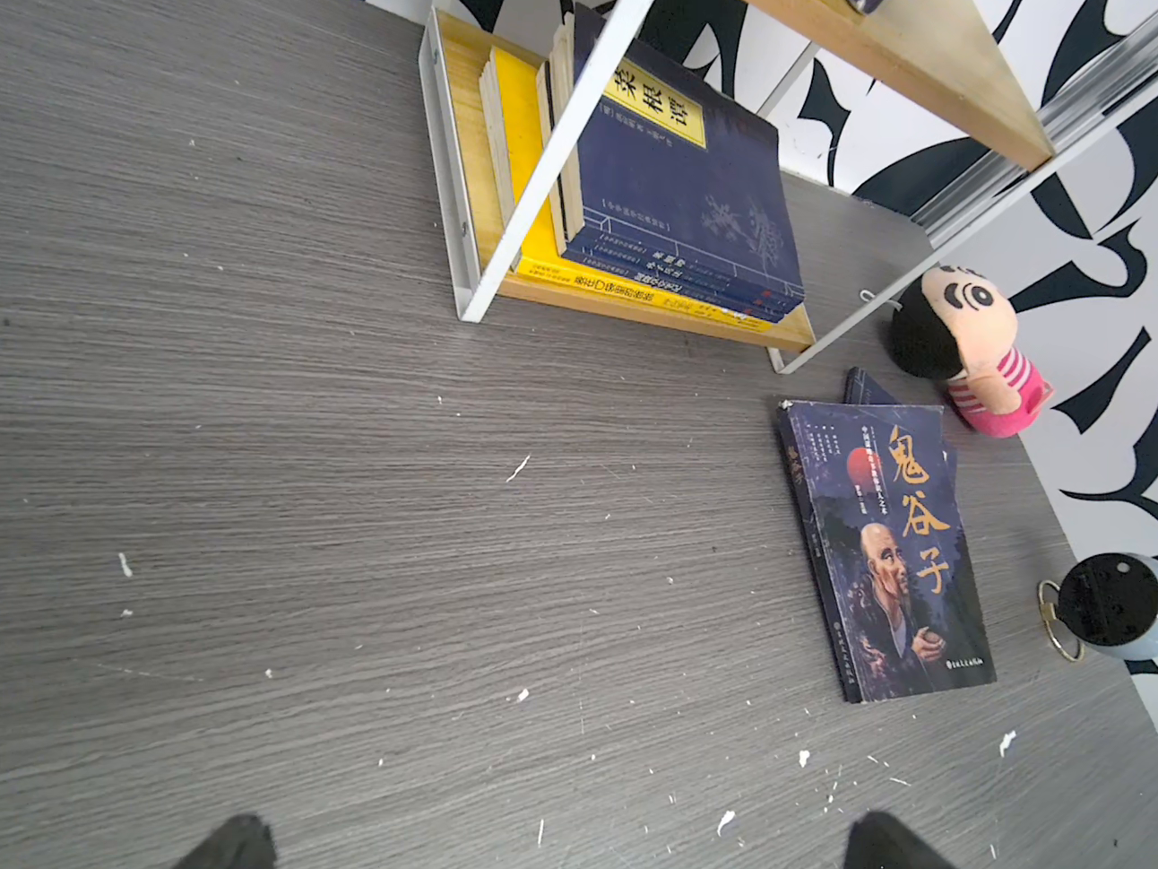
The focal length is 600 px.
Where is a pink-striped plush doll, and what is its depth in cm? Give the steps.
Pixel: (954, 324)
Edge pixels: (904, 291), (1042, 404)
Size in pixels = √((1042 - 904)² + (404 - 291)²) = 178 px
Actual size ≈ 17.4 cm
Depth = focal length × actual size / size in pixels = 600 × 17.4 / 178 = 58.7 cm
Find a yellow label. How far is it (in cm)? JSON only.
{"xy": [637, 89], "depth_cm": 36.9}
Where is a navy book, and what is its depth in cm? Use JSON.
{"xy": [673, 186], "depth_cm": 37.2}
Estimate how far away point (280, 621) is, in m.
0.256
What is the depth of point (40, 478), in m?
0.232
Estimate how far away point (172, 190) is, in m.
0.300
